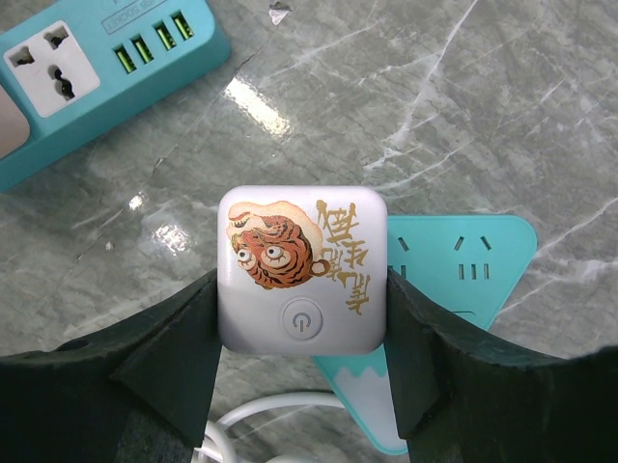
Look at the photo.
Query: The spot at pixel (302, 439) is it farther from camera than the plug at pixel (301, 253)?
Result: Yes.
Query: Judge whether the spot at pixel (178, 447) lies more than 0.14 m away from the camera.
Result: No.
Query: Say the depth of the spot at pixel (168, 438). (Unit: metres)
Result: 0.092
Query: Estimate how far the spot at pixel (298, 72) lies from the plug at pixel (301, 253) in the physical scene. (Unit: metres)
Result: 0.127
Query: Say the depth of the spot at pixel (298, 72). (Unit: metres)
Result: 0.208
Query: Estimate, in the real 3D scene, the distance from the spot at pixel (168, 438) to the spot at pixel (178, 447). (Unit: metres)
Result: 0.008
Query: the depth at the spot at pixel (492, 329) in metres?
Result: 0.228
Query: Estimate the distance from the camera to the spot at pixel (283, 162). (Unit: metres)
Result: 0.213
